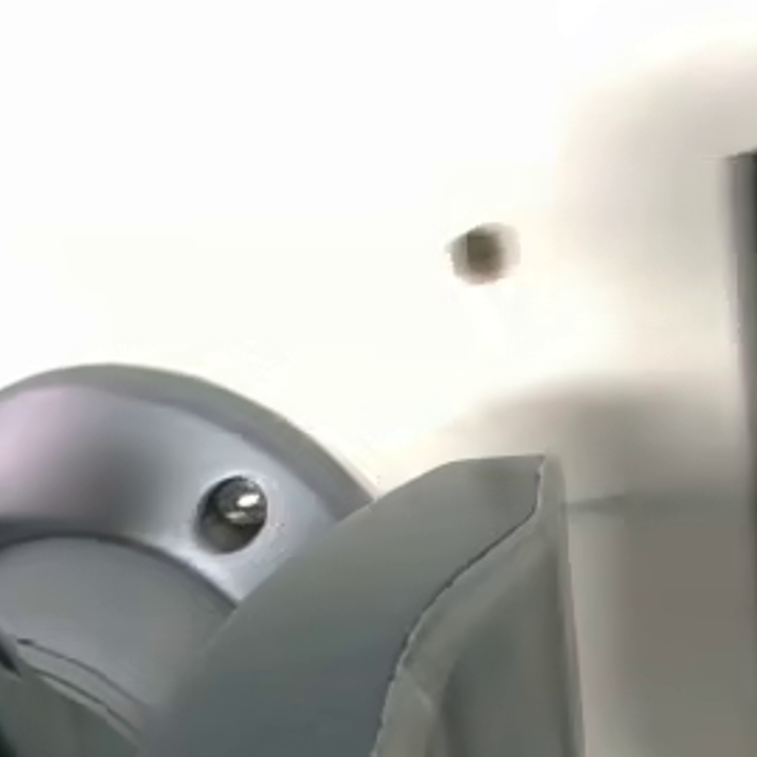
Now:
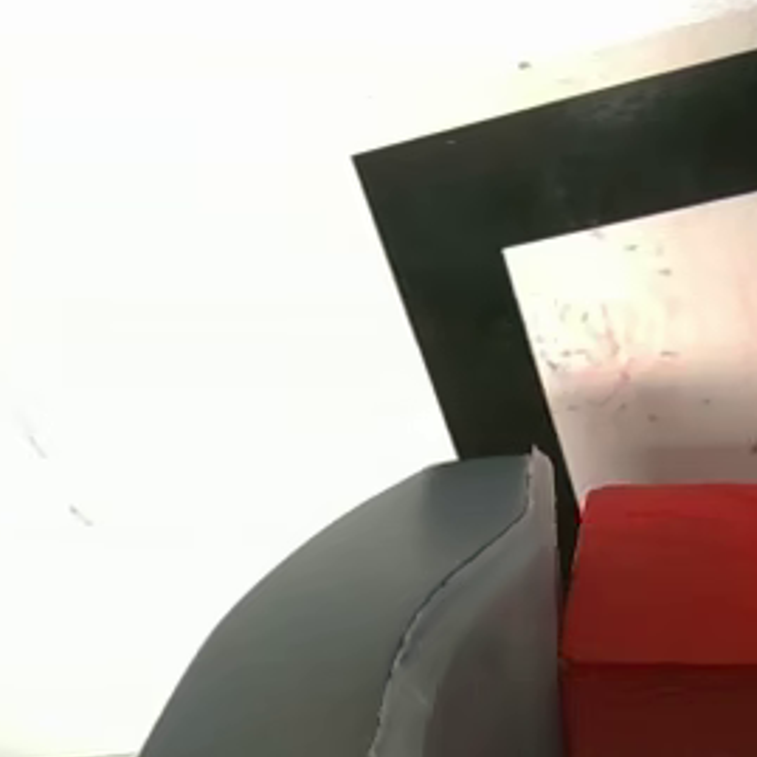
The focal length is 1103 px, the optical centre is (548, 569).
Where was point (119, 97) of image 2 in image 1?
out of view
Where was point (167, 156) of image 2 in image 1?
out of view
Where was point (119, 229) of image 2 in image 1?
out of view
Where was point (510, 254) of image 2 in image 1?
out of view
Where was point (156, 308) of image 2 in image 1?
out of view
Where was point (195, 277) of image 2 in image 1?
out of view
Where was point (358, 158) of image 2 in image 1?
out of view
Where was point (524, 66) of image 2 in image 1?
out of view
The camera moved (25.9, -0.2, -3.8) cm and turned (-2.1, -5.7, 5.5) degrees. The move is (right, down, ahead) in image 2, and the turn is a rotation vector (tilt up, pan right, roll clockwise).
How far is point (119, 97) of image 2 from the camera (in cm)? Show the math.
In image 1: out of view, so can't triangulate
Depth ~ 16.2 cm
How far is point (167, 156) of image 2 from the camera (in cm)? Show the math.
In image 1: out of view, so can't triangulate
Depth ~ 16.6 cm
